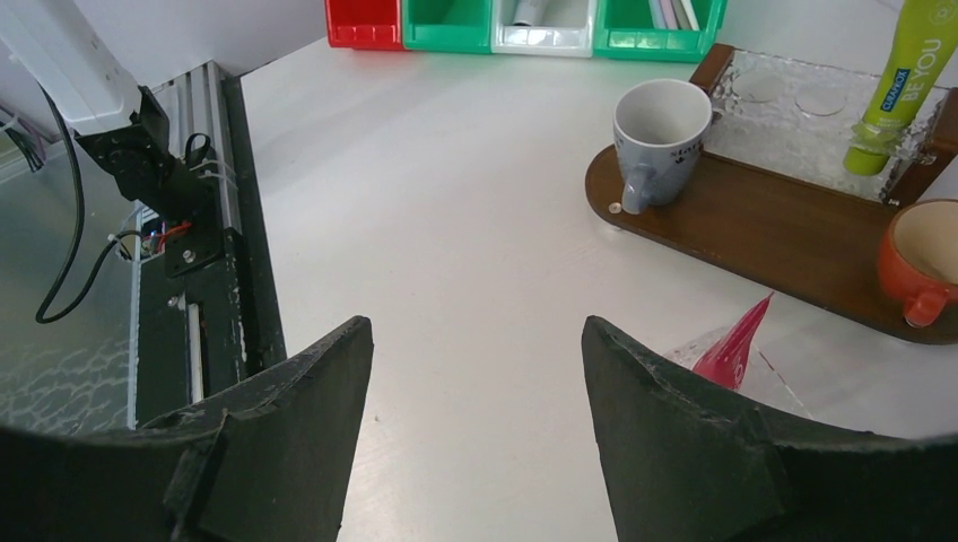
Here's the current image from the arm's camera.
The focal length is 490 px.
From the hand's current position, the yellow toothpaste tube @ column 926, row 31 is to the right.
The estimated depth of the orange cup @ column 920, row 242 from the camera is 12.2 inches.
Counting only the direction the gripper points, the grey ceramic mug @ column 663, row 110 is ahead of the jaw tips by 10.0 inches.
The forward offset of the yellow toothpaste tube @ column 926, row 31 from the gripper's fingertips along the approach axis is 9.3 inches.
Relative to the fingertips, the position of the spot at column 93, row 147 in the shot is higher.
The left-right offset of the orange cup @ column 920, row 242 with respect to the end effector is 11.1 inches right.
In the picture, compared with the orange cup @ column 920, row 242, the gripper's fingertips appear lower.
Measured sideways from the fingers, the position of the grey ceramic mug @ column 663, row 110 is 5.6 inches right.
